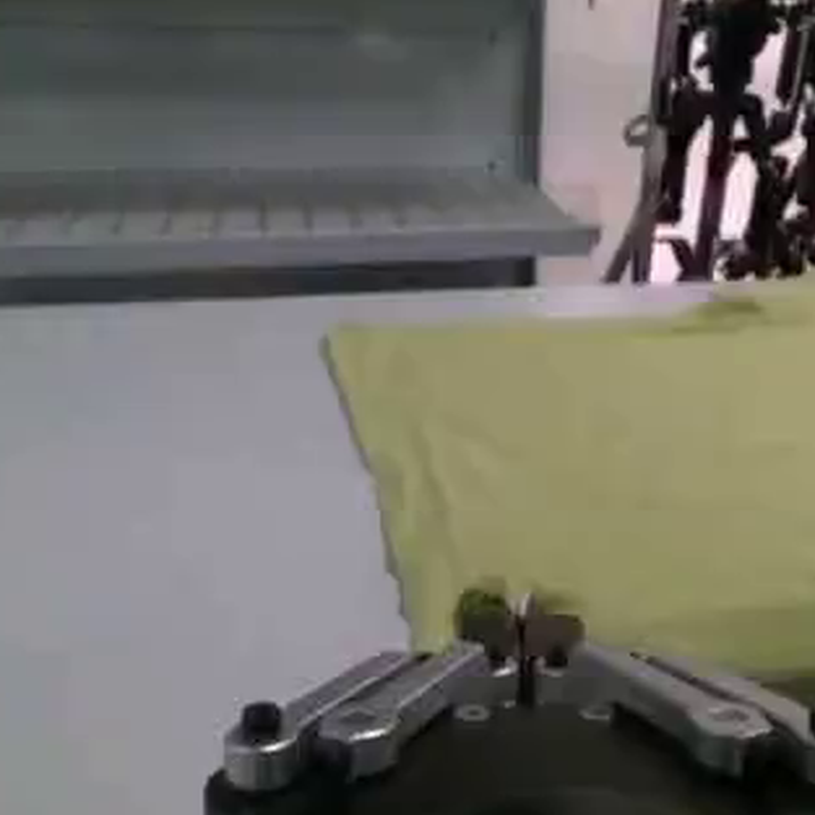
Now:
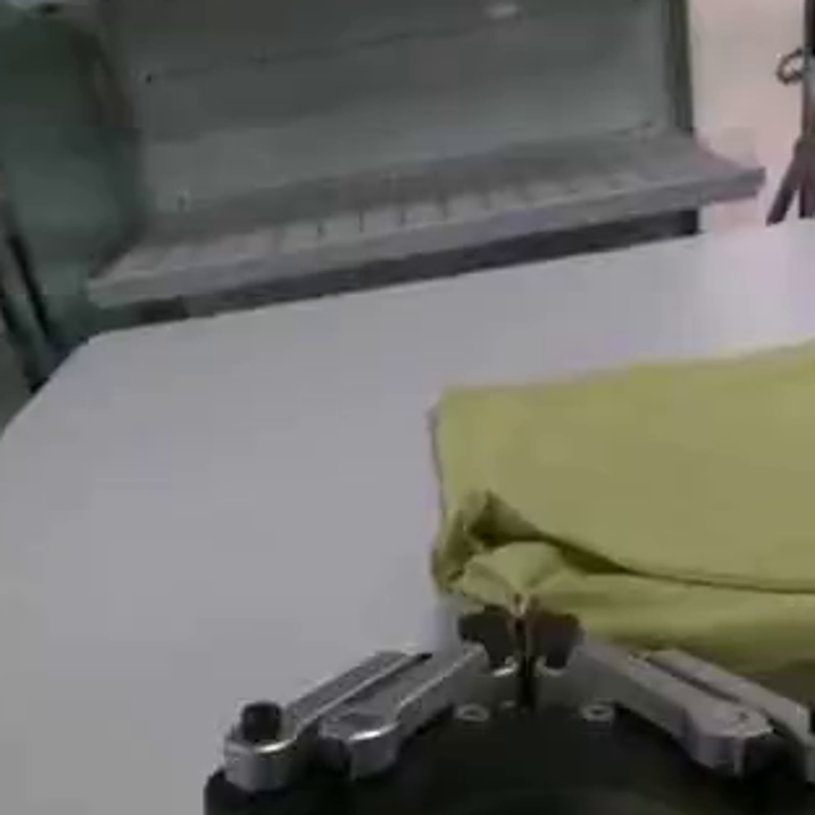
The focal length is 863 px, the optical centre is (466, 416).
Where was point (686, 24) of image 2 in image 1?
[540, 70]
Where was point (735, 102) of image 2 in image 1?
[580, 157]
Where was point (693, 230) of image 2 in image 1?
[529, 281]
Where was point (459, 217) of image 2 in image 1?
[281, 232]
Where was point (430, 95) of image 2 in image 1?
[266, 97]
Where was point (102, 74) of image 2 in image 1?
out of view
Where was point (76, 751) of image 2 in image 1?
out of view
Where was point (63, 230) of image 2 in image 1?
out of view
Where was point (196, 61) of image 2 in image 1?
out of view
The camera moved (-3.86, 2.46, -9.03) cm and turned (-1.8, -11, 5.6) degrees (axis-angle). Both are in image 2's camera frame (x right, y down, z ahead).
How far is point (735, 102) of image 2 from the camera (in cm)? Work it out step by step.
Match in image 1: (580, 157)
Lens distortion: small
With the camera's turn undone = (580, 157) rotated by (1.8, 11, -5.6) degrees = (728, 96)
Shift in x = 728 − 735 = -7 px, too small to triangulate
Depth ≈ 145.3 cm
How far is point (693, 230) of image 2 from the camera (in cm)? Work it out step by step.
Match in image 1: (529, 281)
Lens distortion: small
With the camera's turn undone = (529, 281) rotated by (1.8, 11, -5.6) degrees = (685, 234)
Shift in x = 685 − 693 = -8 px, too small to triangulate
Depth ≈ 148.3 cm
